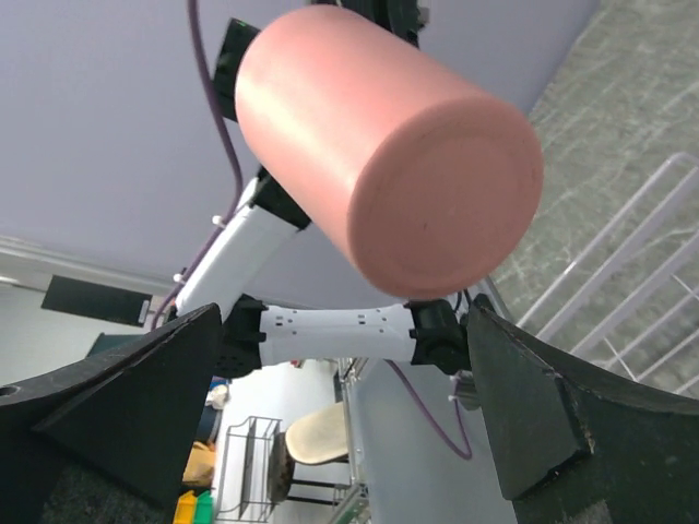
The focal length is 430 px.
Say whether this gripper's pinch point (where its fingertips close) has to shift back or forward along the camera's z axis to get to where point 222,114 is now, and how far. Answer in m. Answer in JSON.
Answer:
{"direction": "forward", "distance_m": 0.194}

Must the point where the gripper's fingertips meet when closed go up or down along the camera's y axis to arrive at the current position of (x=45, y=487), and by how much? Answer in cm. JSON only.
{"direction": "down", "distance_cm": 1.8}

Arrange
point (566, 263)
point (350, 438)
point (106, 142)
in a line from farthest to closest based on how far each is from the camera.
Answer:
point (350, 438) → point (106, 142) → point (566, 263)

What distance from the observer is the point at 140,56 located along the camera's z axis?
60.0 cm

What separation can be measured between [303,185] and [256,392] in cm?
278.3

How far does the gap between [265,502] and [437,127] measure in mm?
2468

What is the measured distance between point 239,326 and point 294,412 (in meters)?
2.33

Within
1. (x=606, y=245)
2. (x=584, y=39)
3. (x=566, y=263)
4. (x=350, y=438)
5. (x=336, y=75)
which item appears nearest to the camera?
(x=336, y=75)

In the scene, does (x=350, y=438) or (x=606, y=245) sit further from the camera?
(x=350, y=438)

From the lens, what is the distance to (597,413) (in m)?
0.07

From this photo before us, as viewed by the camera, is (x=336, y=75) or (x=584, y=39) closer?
(x=336, y=75)

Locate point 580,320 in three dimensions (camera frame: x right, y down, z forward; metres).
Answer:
(0.261, 0.071, 0.501)

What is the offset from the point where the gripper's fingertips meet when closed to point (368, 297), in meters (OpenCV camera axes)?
(0.029, 0.063, 0.772)

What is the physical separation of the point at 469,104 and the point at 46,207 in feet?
2.74

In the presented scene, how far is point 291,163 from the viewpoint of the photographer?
0.14 metres

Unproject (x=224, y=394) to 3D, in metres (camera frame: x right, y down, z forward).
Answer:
(-0.826, 0.838, 2.653)

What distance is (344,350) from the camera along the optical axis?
0.54 m

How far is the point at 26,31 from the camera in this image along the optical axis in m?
0.57

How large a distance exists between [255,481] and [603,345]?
2244mm

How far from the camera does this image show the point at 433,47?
0.64 meters

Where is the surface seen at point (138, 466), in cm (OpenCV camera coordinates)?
(-4.9, 4.6, 9.4)

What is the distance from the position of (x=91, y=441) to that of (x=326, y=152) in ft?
0.29

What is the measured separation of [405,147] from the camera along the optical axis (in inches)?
4.21

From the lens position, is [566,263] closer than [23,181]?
Yes

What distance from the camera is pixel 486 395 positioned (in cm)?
12.5

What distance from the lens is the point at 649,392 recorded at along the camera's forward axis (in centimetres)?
7.4

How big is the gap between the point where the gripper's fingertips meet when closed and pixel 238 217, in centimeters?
29.0
